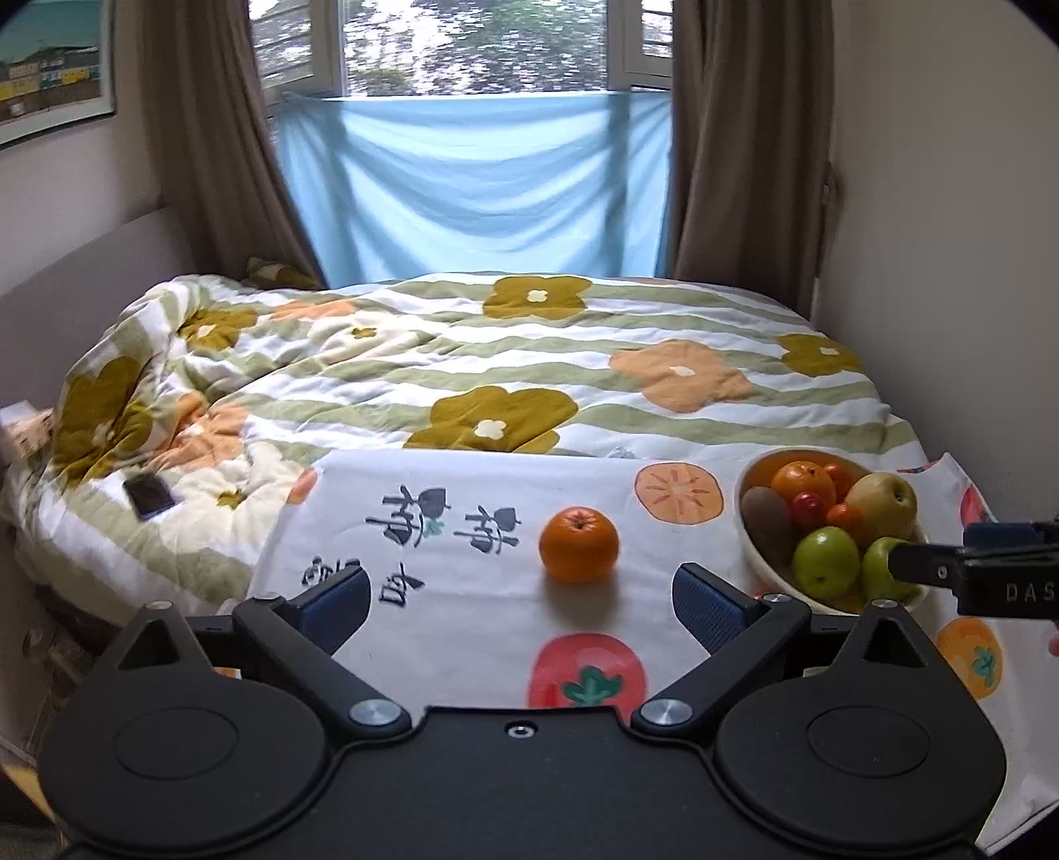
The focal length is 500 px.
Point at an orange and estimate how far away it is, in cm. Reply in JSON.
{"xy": [578, 544], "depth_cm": 34.0}
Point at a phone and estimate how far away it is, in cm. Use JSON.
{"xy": [149, 495], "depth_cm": 69.7}
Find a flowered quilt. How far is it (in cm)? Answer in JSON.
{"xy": [464, 371], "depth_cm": 98.4}
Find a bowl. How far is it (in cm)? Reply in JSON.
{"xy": [752, 556], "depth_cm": 33.0}
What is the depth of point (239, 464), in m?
0.781
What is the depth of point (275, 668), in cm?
7.4
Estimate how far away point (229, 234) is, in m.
1.411
